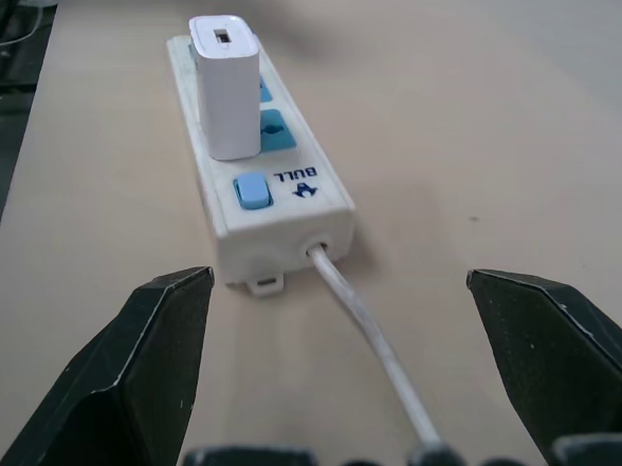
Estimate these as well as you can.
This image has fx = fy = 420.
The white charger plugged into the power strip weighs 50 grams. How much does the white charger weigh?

The white charger weighs 50 grams.

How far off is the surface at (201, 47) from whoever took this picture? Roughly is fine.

approximately 156 millimetres

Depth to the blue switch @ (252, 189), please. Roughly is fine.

approximately 165 millimetres

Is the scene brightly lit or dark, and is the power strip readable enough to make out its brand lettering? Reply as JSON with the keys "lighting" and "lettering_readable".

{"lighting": "bright", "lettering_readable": true}

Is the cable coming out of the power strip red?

No, it's white.

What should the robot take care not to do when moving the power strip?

Avoid yanking its cord.

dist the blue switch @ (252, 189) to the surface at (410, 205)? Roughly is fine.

approximately 90 millimetres

